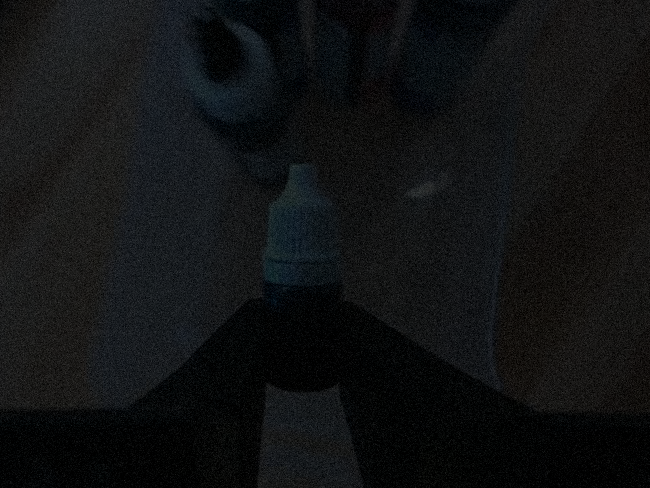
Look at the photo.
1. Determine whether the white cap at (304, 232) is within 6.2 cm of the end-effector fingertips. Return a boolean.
true
